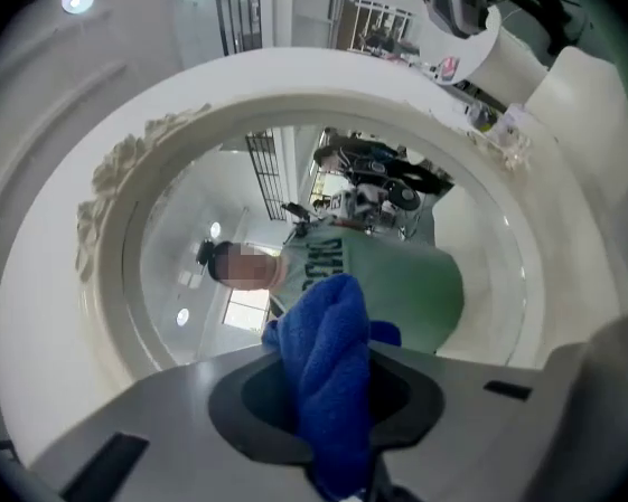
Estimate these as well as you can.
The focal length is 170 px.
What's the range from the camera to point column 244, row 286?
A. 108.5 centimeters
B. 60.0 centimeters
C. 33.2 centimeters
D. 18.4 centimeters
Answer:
B.
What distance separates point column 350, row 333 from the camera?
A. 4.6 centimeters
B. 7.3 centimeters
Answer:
B.
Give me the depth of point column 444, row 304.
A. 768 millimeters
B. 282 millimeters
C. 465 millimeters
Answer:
C.
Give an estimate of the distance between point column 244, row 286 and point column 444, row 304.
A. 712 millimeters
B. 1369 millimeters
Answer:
A.
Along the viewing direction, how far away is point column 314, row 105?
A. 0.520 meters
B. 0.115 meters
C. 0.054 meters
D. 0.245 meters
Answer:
D.
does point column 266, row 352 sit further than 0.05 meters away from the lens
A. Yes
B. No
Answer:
A.
